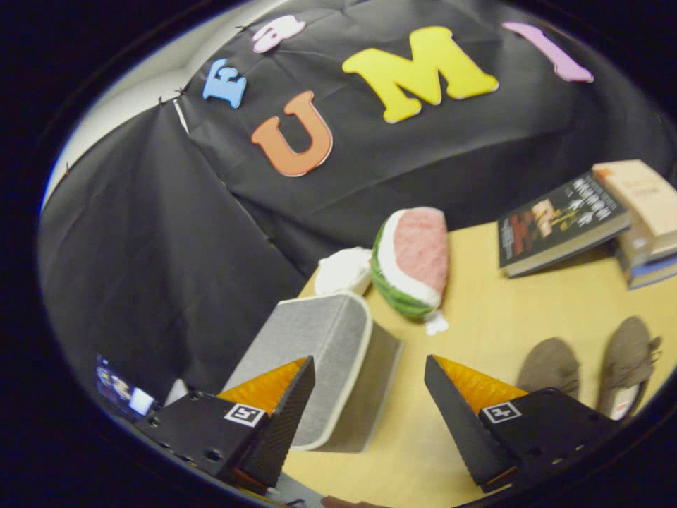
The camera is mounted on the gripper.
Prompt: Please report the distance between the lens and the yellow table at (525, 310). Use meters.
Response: 0.263 m

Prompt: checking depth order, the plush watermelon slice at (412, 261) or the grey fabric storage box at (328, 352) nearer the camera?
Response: The grey fabric storage box

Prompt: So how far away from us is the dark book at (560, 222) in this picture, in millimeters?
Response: 242 mm

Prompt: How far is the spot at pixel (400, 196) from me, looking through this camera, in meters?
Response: 0.670 m

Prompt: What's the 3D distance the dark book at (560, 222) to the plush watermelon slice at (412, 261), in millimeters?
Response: 292 mm

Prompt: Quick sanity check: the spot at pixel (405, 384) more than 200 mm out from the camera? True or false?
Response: True

